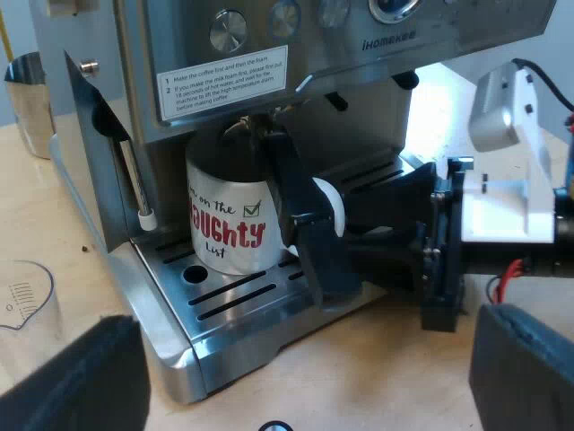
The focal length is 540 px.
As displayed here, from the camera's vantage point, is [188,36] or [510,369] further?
[188,36]

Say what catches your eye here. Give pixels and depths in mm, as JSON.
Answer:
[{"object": "worktop", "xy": [404, 377], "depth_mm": 435}, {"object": "coffee machine", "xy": [359, 54], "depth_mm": 299}]

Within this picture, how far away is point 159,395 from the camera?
16.07 inches

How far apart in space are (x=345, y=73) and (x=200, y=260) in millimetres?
199

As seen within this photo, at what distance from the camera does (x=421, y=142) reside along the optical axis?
2.206ft

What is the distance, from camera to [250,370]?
0.409 meters

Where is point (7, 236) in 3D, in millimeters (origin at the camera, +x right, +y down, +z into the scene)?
(-265, 7, 507)

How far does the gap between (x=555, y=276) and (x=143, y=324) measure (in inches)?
10.90

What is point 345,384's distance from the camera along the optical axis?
426mm

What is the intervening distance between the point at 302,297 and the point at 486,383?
30.6cm

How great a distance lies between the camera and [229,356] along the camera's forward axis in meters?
0.385

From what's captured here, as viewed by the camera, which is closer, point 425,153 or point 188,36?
point 188,36

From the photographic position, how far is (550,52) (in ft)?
4.640

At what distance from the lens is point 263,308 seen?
40.4 cm

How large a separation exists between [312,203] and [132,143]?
158mm

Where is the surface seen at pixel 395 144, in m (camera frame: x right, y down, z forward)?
(0.104, -0.087, 0.558)

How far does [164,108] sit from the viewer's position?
0.252 meters
